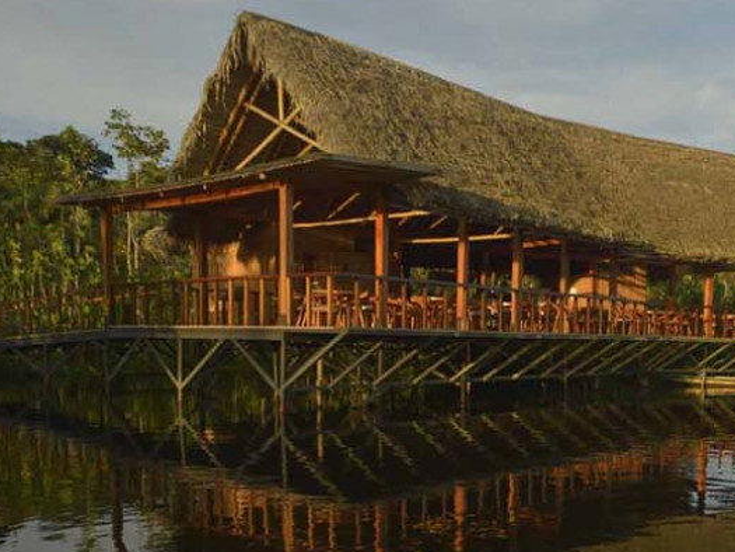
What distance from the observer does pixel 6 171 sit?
38.9 meters

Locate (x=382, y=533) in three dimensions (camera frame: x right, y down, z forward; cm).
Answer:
(19, 232, 913)

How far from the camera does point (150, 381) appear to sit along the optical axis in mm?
24137

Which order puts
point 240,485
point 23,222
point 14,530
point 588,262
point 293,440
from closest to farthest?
point 14,530 < point 240,485 < point 293,440 < point 588,262 < point 23,222

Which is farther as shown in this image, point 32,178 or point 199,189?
point 32,178

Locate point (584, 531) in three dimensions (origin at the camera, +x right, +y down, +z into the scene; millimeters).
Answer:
(2067, 2422, 9168)

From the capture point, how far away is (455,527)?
930 centimetres

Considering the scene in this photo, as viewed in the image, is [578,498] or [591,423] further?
[591,423]

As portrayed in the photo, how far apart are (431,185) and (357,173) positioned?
9.21ft

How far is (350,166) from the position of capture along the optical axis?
13.8m

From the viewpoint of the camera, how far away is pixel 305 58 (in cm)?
1757

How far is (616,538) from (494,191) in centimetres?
1024

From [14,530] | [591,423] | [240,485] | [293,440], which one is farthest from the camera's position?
[591,423]

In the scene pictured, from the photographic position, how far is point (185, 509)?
10.2m

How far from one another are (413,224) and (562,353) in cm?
473

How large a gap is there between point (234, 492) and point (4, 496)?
225cm

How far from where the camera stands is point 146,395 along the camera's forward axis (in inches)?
855

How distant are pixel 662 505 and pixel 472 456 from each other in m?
3.74

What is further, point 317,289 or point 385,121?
point 385,121

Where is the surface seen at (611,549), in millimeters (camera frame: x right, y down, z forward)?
(2159, 2421, 8512)

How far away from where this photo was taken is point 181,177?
64.5ft

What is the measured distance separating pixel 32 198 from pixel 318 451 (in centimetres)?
2272

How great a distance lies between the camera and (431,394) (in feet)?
74.8
